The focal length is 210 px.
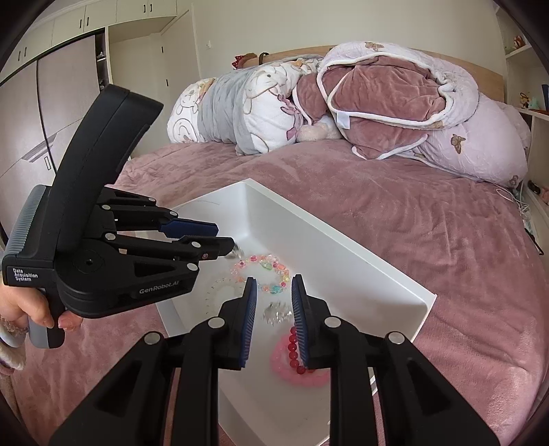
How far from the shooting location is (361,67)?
52.8 cm

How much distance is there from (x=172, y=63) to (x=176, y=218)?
2.921 meters

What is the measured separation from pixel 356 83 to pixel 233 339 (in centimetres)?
74.7

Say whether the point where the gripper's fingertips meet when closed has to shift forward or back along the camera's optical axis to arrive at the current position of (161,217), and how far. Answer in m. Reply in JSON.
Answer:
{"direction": "forward", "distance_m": 0.028}

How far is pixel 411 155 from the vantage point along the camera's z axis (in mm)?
626

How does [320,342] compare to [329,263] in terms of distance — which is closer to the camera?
[320,342]

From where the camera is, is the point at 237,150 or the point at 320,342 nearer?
the point at 320,342

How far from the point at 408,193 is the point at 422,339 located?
0.378 m

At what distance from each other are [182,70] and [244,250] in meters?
2.615

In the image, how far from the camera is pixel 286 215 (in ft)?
0.821

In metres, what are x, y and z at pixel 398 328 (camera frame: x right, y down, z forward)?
(0.116, 0.094, 0.155)

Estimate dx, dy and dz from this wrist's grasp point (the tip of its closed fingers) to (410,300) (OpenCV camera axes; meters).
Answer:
(0.115, 0.025, 0.015)

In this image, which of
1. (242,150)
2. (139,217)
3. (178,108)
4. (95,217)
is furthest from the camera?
(178,108)

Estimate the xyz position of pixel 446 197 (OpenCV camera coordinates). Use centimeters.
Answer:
(44.4, -7.8, 40.3)

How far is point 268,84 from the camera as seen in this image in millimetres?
570

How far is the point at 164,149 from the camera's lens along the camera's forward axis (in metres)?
1.059

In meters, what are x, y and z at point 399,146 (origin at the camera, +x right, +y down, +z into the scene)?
(0.425, -0.279, 0.588)

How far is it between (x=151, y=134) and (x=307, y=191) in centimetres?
276.5

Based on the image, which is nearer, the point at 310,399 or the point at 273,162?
the point at 310,399

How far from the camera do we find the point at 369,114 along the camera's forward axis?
1.800 ft

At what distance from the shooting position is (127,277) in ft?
0.263

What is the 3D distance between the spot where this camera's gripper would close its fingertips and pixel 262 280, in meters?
0.158

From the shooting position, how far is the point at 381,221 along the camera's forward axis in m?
0.380

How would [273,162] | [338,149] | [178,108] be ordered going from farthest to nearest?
[178,108] → [338,149] → [273,162]

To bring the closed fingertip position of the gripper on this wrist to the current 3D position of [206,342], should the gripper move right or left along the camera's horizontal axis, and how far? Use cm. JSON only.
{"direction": "left", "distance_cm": 2.6}

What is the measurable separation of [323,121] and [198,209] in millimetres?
649

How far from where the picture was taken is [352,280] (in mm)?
196
